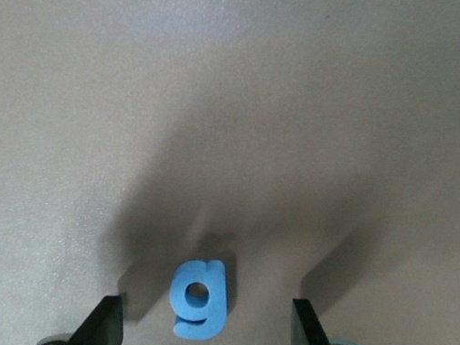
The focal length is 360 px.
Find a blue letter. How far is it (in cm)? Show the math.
Pixel: (200, 320)
Opposite edges: (197, 260), (197, 339)
Size in pixels = 339 - 260 = 79 px
Physical size ≈ 3.4 cm
Distance = focal length * physical size / size in pixels = 360 * 3.4 / 79 = 15.5 cm
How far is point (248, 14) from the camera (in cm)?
12.8
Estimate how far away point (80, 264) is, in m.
0.150
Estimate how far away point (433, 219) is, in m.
0.146
